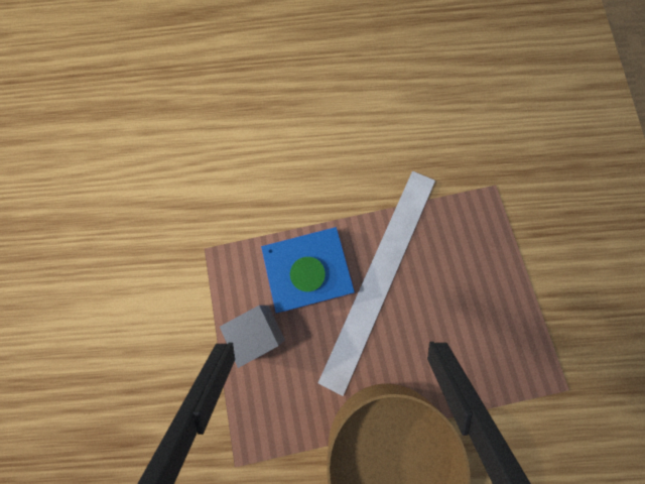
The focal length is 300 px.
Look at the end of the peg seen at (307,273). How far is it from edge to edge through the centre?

4.0 centimeters

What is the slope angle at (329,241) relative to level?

0°

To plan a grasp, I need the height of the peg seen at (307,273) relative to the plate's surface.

0.7 centimeters

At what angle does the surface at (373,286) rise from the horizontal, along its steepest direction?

0°

